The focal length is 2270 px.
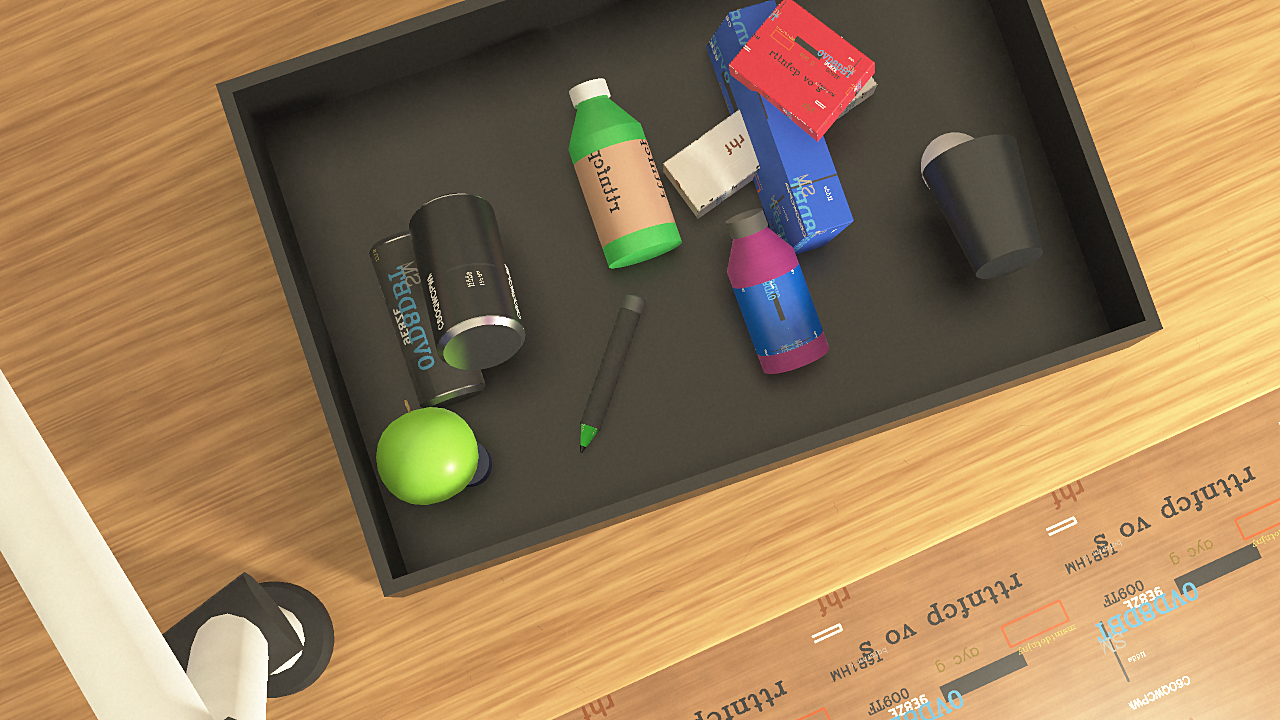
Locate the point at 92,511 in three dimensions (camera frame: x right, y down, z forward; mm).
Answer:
(-427, 118, 1768)

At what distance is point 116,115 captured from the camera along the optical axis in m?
1.802

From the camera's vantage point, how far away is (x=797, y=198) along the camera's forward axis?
169.7 cm

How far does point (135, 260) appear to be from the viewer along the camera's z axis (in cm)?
178.9

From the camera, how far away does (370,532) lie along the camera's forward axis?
1.645 meters

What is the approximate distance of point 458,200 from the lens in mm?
1691

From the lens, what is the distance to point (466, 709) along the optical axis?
174.9 centimetres

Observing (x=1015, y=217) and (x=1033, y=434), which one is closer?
(x=1015, y=217)

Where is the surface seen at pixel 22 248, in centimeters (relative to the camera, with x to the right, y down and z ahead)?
(-48.8, -8.8, 179.1)

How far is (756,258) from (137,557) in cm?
53.4

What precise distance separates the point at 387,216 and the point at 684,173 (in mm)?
238

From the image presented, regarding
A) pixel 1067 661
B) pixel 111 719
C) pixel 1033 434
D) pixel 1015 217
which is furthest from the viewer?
pixel 1067 661

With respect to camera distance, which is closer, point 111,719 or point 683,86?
point 111,719

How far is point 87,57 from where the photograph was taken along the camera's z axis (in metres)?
1.807

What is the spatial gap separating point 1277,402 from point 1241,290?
65.2 cm

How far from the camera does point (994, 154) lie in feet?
5.473

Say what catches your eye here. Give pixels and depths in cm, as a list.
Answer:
- bottle (773, 295): 170.9 cm
- can (466, 281): 165.1 cm

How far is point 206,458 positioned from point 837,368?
49.8 cm
